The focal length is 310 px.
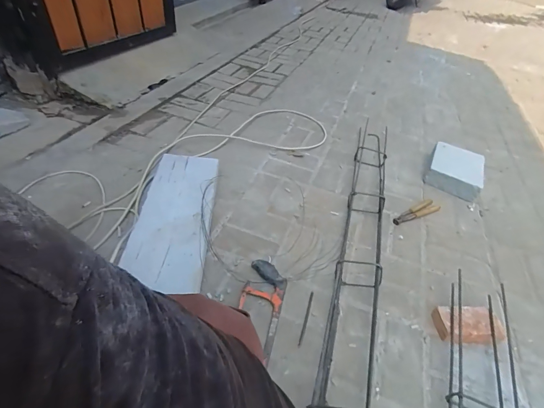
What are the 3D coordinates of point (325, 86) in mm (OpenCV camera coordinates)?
(317, -694, 1820)

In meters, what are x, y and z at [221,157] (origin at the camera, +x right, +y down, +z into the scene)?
(-0.202, -0.185, 1.230)

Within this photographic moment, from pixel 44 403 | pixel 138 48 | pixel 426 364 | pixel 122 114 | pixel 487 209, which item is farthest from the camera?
pixel 138 48

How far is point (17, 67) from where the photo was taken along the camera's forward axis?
1.31 m

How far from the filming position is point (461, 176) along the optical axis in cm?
118.4

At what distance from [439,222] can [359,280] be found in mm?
436

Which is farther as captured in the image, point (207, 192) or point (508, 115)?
point (508, 115)

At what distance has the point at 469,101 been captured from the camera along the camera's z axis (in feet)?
6.31

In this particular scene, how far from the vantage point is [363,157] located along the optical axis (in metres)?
1.30

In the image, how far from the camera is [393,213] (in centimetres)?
110.2

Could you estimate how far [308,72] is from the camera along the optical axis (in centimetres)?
201.2

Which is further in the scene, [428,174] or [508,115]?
[508,115]

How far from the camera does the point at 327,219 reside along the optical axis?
1058 mm

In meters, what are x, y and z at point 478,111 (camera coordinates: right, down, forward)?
(1.229, -0.552, 1.826)

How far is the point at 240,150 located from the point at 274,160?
14.8 cm

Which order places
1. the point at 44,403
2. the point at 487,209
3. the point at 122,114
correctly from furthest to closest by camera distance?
1. the point at 122,114
2. the point at 487,209
3. the point at 44,403

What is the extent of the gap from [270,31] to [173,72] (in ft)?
4.09

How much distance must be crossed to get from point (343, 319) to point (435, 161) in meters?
0.80

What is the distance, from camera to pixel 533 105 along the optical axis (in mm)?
1979

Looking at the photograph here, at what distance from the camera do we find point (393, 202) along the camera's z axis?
113.9 cm

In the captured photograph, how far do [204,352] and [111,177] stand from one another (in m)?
1.10

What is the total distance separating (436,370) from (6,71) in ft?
6.18

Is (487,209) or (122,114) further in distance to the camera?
(122,114)
